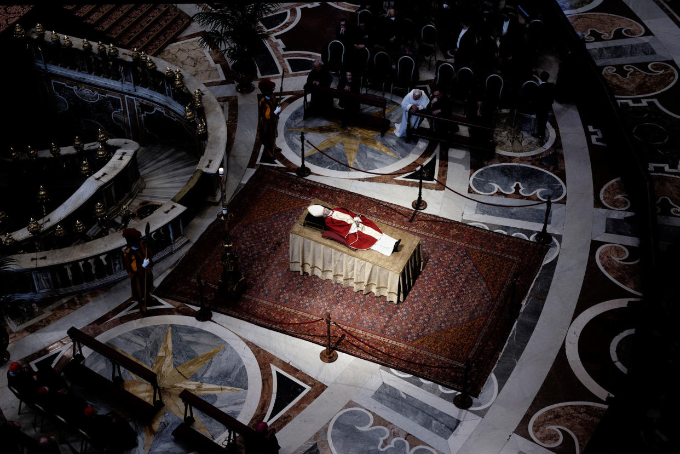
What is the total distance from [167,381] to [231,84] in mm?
7378

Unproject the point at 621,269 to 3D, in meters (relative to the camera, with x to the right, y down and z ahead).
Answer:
(4.35, 0.66, 10.84)

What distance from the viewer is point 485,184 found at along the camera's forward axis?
12500 mm

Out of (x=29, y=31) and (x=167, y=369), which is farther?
(x=29, y=31)

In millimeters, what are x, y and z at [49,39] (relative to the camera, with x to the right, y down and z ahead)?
(-5789, -3725, 13977)

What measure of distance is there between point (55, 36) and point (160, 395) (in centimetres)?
826

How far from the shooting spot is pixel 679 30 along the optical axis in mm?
15352

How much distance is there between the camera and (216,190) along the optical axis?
12.0m

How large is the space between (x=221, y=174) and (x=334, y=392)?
328cm

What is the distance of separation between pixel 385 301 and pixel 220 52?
786cm

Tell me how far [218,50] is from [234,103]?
6.74ft

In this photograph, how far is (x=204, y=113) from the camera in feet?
41.9

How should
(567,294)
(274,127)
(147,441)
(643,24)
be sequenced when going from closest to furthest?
(147,441) < (567,294) < (274,127) < (643,24)

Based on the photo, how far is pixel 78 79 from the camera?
46.0 feet

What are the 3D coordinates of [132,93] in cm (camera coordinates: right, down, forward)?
(-405, -260, 1371)

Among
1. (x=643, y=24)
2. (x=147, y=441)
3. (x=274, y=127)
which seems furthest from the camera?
(x=643, y=24)

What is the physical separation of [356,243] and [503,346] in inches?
99.1

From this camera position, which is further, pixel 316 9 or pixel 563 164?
pixel 316 9

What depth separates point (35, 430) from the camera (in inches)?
345

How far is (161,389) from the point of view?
931 cm

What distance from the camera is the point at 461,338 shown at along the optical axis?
9984mm

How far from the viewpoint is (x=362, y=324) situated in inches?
403

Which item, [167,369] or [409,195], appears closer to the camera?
[167,369]
